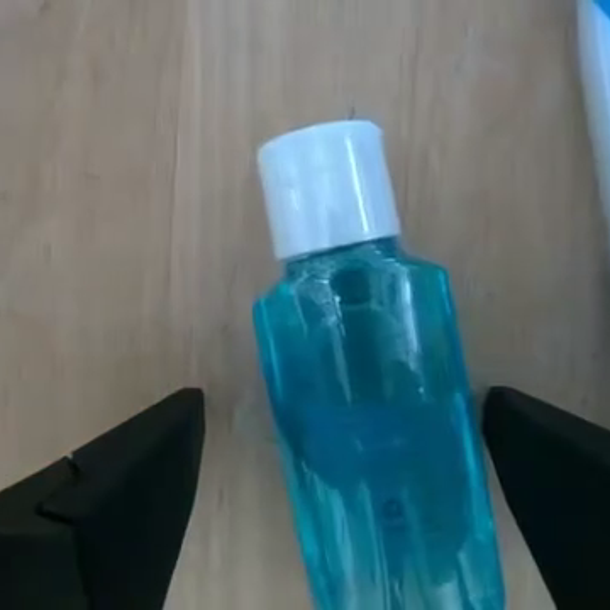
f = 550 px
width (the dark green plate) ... No dark green plate in this image
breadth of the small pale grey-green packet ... Not in this picture
